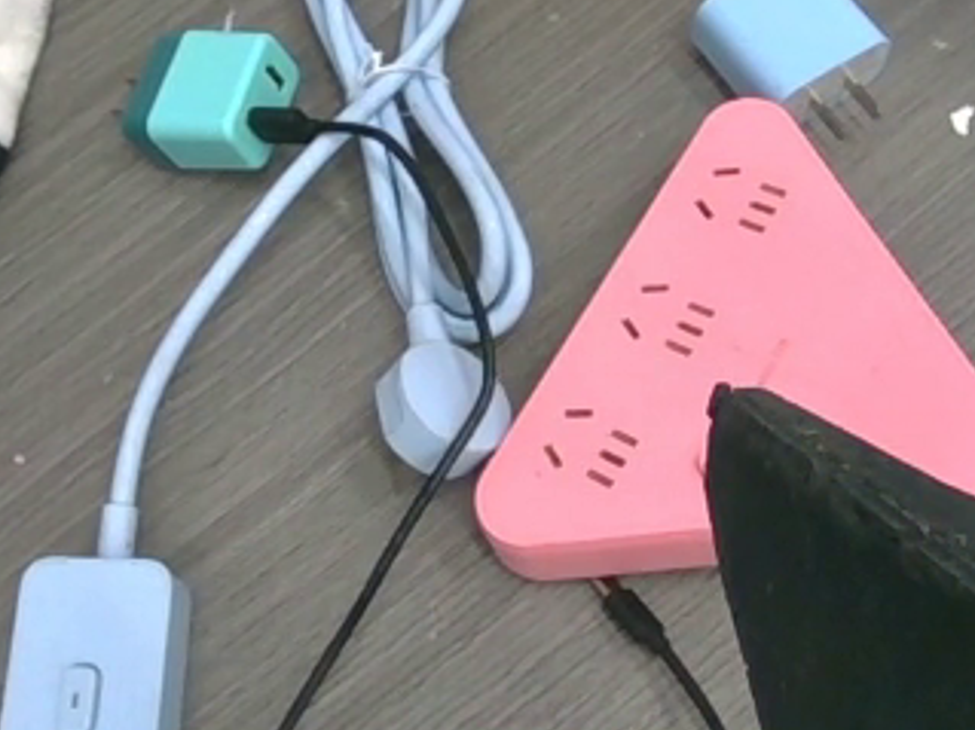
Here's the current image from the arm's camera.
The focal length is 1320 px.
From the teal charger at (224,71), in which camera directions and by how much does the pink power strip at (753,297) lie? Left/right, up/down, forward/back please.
Right by 146 millimetres, down by 69 millimetres and back by 62 millimetres
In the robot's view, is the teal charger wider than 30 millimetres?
Yes
